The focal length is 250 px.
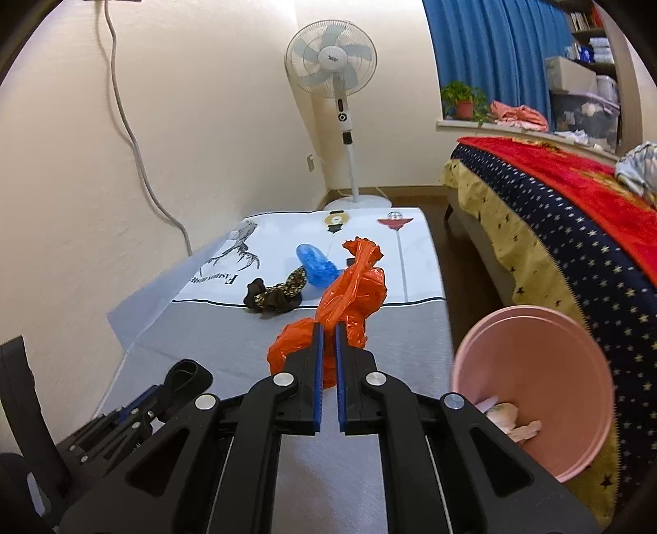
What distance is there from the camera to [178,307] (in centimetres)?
40.0

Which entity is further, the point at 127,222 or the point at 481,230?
the point at 481,230

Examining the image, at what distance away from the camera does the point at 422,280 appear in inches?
13.95

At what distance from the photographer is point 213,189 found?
0.551m

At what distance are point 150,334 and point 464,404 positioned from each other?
0.453 m

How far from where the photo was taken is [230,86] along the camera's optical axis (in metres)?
0.554

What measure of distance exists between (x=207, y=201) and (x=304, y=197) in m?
0.726

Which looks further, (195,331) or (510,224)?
(510,224)

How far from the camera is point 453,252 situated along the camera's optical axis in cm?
103.0

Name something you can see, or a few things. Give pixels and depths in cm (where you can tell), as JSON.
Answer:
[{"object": "scrunchie", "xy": [275, 298], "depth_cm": 34.3}, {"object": "bed", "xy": [575, 255]}, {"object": "orange plastic bag", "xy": [345, 304]}, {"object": "pink bin", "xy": [534, 386]}]

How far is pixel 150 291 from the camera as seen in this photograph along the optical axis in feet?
1.228

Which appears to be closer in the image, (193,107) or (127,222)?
(127,222)

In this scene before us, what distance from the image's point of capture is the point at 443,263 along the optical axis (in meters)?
0.977

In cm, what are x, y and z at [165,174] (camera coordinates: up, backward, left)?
(18.7, -39.5, 31.9)

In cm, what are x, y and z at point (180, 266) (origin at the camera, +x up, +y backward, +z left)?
(0.6, -44.9, 30.1)

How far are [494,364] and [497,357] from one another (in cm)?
1.8

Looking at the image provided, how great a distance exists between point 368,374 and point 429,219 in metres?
1.362

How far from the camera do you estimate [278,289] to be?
35.0 cm
